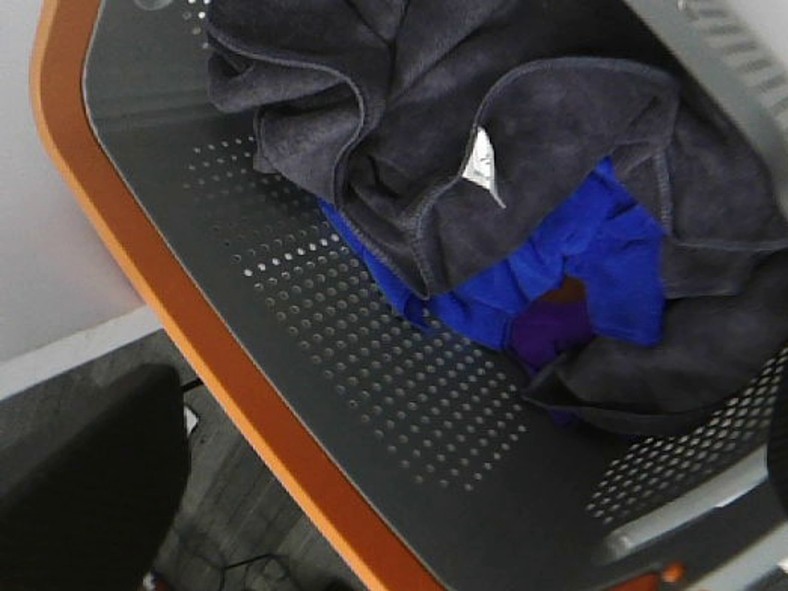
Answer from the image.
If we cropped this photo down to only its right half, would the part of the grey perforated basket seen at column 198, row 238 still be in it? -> no
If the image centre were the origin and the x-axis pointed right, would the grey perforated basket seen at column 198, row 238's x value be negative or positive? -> negative
